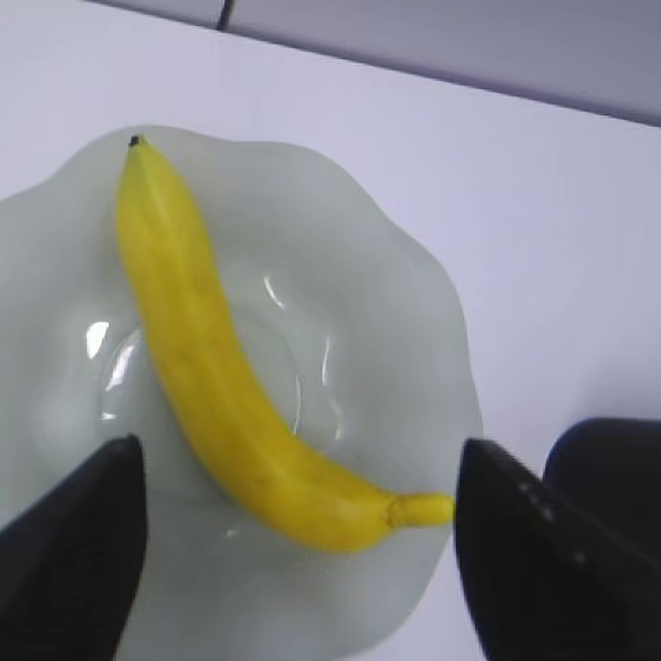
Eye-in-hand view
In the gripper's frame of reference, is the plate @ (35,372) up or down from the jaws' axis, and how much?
Down 5.2 cm.
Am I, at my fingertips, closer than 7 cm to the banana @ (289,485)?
No.
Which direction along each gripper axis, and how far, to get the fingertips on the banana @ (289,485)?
Left 0.2 cm, down 8.2 cm, forward 11.8 cm.
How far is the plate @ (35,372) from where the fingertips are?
19.4 cm.
